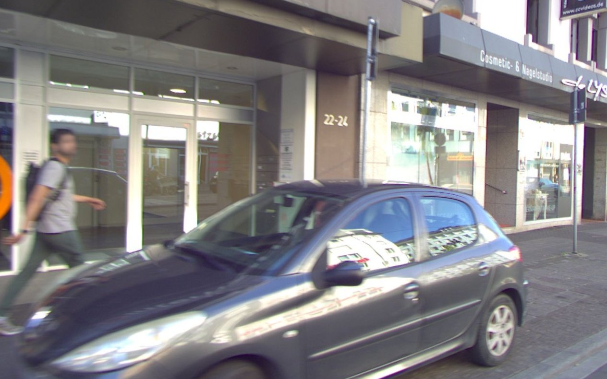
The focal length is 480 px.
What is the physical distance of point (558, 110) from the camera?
501 inches

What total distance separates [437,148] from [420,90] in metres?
1.54

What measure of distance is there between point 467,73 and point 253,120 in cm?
402

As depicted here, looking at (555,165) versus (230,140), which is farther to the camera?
(555,165)

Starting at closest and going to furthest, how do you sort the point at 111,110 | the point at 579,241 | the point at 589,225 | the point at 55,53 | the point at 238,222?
the point at 238,222
the point at 55,53
the point at 111,110
the point at 579,241
the point at 589,225

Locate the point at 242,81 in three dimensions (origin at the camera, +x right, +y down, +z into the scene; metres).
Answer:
(-1.08, -1.86, 8.49)

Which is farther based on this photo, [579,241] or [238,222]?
[579,241]

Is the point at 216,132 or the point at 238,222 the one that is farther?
the point at 216,132

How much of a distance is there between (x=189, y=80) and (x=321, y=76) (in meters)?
2.45

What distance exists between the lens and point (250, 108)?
8.60m

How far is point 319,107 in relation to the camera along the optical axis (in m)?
7.64

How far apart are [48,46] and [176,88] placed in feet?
8.50

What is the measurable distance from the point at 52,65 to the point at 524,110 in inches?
401

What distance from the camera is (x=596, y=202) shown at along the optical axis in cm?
1556

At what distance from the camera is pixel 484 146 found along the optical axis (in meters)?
12.3

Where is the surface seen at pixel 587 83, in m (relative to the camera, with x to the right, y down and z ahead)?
(6.32, -2.27, 10.40)

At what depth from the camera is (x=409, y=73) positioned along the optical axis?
885 cm

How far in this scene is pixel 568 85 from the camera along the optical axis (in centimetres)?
986

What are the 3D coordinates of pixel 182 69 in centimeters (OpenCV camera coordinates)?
(-197, -188, 776)

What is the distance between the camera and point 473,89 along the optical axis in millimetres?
10149

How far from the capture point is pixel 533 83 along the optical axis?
9477 millimetres

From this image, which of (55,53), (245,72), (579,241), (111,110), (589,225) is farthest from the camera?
(589,225)

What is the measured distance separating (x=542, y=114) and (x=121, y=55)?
12.1 metres
